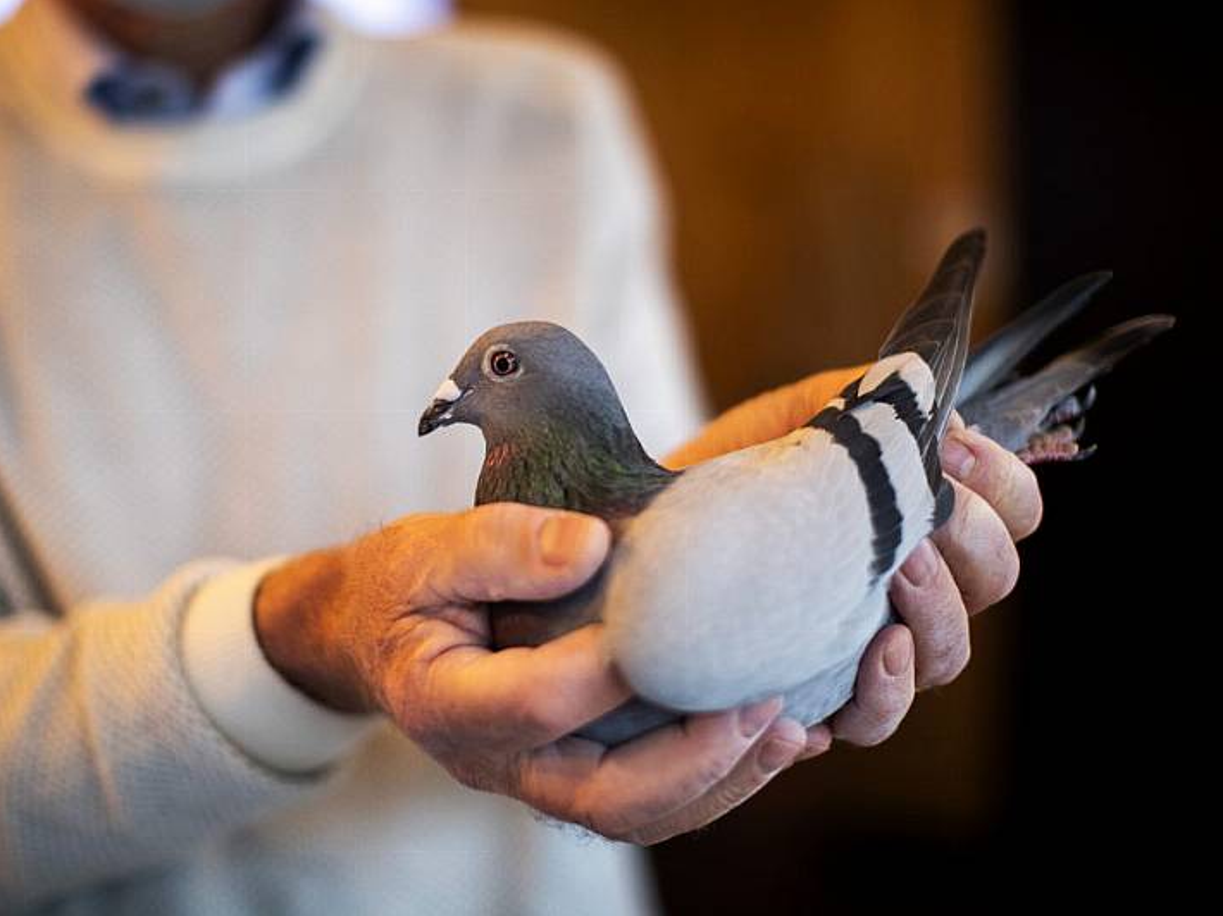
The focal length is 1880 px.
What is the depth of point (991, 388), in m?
0.727
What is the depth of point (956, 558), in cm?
66.7
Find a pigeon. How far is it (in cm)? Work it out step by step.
Position in the image: (763, 508)
Opposite edges: (490, 606), (1172, 322)
Apparent size = √((1172 − 490)² + (606 − 322)²) = 739 px
Actual size ≈ 25.0 cm
Distance from the camera = focal length × actual size / apparent size = 1880 × 25.0 / 739 = 63.6 cm
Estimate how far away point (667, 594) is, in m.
0.599
